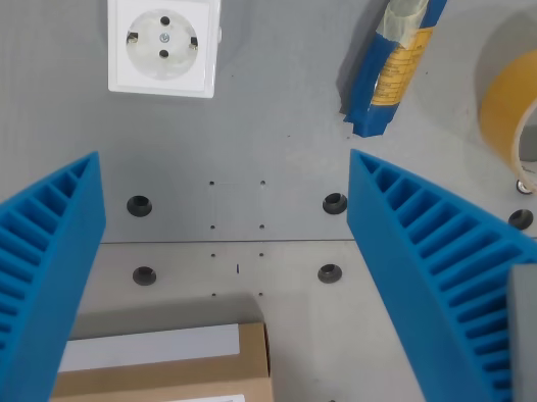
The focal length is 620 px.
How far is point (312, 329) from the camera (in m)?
0.492
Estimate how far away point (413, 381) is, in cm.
51.6
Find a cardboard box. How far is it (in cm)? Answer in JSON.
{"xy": [237, 377], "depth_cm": 43.8}
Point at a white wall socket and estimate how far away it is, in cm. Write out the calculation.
Location: (162, 13)
Edge pixels: (108, 29), (219, 37)
Size in the image = √((219 − 108)² + (37 − 29)²) = 111 px
True size ≈ 6.1 cm
Depth = focal length × true size ÷ size in the image = 620 × 6.1 ÷ 111 = 34.1 cm
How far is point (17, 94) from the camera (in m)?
0.406
